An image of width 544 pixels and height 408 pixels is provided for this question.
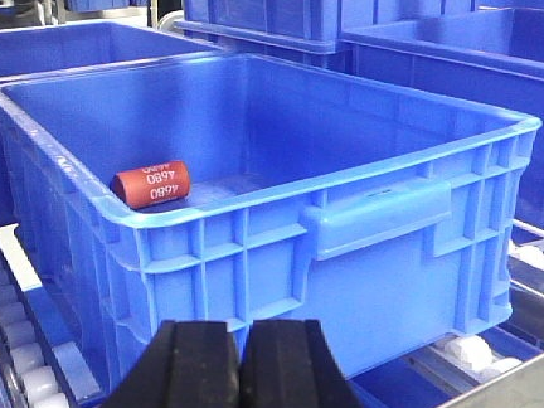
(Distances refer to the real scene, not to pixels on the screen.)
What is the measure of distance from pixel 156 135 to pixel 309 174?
18.5 cm

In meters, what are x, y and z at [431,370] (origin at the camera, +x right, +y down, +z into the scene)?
(0.126, 0.132, 0.509)

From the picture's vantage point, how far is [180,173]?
0.685m

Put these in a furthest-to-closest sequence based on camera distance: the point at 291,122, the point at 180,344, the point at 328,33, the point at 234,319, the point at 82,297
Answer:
1. the point at 328,33
2. the point at 291,122
3. the point at 82,297
4. the point at 234,319
5. the point at 180,344

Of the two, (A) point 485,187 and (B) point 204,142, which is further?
(B) point 204,142

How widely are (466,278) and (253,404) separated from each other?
1.321 feet

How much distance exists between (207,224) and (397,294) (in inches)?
6.68

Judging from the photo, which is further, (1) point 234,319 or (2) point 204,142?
(2) point 204,142

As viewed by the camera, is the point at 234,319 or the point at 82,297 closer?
the point at 234,319

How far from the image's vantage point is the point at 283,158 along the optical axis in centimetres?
71.2

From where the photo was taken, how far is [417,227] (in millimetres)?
394

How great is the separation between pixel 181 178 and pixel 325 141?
16.5 cm

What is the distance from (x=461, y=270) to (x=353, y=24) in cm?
48.9

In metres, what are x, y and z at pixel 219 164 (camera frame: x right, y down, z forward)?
(-0.066, -0.050, 0.770)

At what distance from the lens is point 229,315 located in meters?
0.358

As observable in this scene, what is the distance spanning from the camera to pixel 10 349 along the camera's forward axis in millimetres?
476

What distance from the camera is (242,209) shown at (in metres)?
0.332

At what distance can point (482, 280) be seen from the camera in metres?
0.486

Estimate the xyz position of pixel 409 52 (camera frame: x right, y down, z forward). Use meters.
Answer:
(0.159, -0.176, 0.724)

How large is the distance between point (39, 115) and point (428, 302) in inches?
16.84

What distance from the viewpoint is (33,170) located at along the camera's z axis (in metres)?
0.497

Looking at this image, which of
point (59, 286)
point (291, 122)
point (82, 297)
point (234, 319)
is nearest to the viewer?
point (234, 319)

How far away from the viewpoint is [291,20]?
0.861 metres
